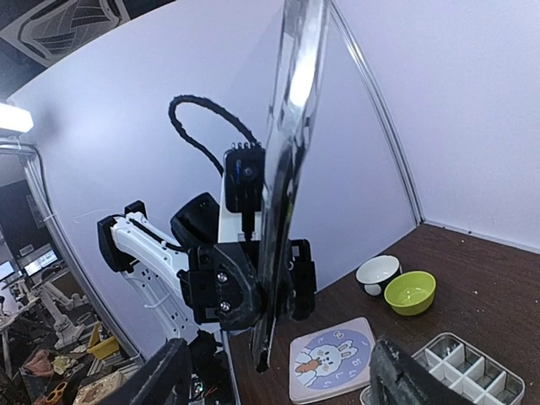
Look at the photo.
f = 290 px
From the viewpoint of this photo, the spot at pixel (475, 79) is 18.9 inches away.
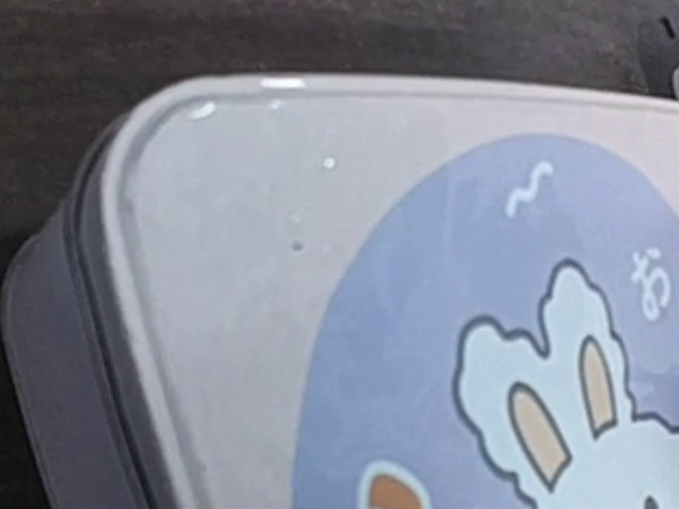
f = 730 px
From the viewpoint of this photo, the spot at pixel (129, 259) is 3.3 inches away.
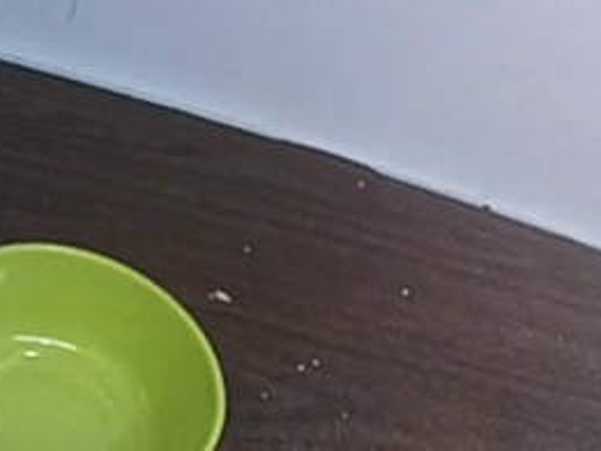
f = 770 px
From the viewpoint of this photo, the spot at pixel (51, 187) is 15.7 inches away.
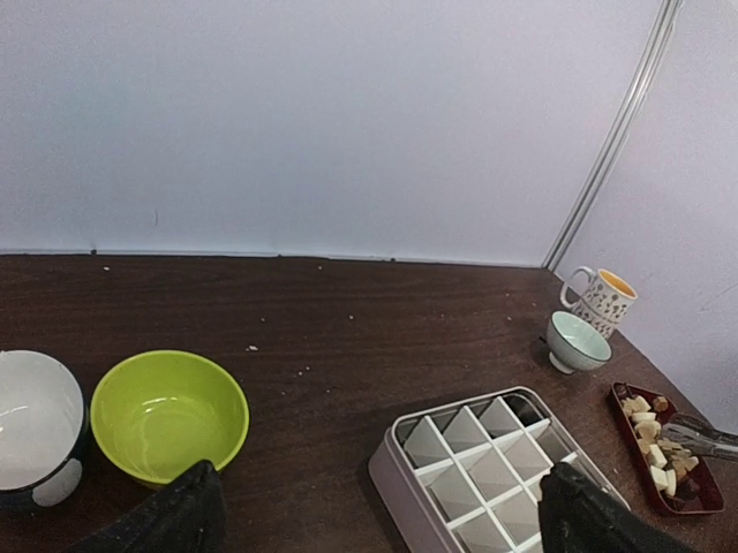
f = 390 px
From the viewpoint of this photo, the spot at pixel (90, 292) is 13.7 inches away.
